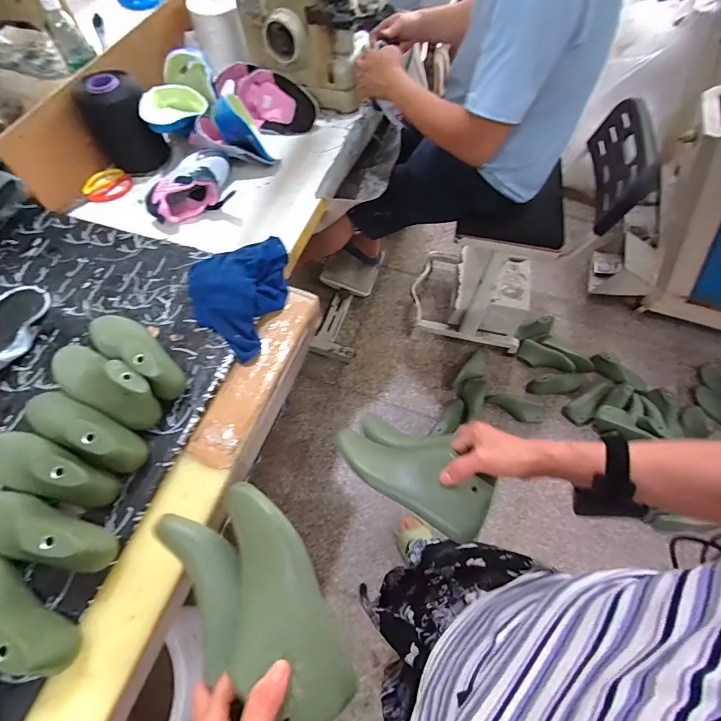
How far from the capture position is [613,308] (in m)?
1.774

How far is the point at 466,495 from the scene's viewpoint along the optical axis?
45.6 cm

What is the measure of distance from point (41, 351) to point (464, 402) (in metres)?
1.218

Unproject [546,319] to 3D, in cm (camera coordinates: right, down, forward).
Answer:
(74.1, -16.5, 155.7)

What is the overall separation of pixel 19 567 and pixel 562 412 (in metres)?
1.543

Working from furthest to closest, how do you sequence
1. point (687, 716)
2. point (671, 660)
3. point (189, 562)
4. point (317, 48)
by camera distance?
point (317, 48)
point (189, 562)
point (671, 660)
point (687, 716)

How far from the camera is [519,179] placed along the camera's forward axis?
0.988m

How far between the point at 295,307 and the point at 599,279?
1.581 meters

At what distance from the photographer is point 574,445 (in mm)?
427

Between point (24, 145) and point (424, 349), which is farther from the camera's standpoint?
point (424, 349)

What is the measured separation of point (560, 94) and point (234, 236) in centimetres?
73.6

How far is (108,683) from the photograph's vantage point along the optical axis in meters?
0.474

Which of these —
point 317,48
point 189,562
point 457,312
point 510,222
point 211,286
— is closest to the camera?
point 189,562

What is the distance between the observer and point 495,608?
42.9 cm

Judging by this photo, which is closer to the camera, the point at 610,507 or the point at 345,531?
the point at 610,507

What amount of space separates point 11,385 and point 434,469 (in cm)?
69.0

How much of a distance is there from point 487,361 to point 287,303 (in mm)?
1006

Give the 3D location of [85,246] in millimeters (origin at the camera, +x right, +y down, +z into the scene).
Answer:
(-555, -230, 788)

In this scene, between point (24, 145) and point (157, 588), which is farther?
point (24, 145)

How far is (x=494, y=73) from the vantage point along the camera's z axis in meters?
0.660

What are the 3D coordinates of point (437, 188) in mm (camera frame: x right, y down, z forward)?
(211, -472, 1071)

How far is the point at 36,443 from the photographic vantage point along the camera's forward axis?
0.544 m

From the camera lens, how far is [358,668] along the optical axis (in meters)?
1.071
